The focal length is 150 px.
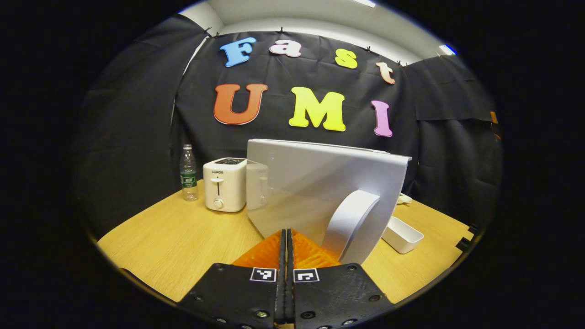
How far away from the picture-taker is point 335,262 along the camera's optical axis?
0.266 feet

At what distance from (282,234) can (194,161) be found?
1.469ft

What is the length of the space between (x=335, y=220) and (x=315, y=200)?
2.16 inches

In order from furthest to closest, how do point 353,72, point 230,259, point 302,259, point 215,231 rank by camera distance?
1. point 353,72
2. point 215,231
3. point 230,259
4. point 302,259

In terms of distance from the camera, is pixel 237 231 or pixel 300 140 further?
pixel 300 140

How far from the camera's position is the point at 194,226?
11.27 inches

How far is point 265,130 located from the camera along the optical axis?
2.514 ft

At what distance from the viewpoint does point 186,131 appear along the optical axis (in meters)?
0.662

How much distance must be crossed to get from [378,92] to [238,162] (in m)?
1.069

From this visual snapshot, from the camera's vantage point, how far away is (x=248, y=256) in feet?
0.292

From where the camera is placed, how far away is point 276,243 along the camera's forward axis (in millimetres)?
117

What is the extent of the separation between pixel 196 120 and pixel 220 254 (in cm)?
77.1

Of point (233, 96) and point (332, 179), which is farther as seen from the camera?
point (233, 96)

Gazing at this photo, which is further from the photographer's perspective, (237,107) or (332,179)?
(237,107)

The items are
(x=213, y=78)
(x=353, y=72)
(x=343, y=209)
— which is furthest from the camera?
(x=353, y=72)

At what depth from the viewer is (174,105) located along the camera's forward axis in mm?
579

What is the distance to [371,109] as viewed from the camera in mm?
814

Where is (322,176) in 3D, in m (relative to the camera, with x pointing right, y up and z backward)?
(0.035, -0.013, -0.154)

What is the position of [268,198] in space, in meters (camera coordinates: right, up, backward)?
(-0.038, -0.066, -0.249)

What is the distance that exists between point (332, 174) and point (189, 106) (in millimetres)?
892

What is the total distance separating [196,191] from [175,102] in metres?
0.655

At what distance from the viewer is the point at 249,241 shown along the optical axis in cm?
28.5

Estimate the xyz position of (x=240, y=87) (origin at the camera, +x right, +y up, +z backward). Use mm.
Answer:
(-297, 524, -711)
